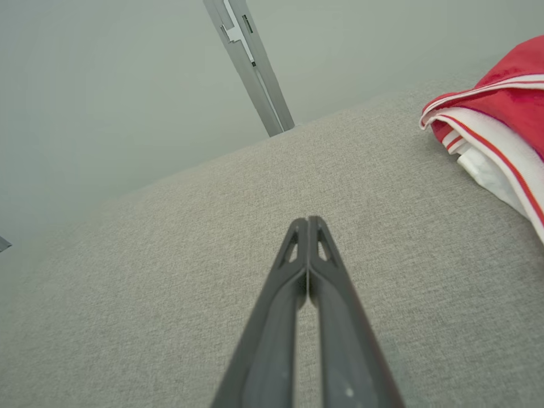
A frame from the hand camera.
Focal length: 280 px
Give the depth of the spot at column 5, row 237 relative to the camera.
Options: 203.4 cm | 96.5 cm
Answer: 96.5 cm
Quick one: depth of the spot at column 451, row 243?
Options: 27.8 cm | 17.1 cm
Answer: 17.1 cm
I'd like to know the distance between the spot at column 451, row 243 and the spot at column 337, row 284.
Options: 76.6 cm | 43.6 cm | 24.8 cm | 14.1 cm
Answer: 14.1 cm
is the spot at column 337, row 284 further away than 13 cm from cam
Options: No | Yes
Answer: No
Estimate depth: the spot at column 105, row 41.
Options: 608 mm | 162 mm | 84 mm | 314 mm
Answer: 608 mm
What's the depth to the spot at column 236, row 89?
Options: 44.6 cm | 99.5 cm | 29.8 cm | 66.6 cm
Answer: 66.6 cm
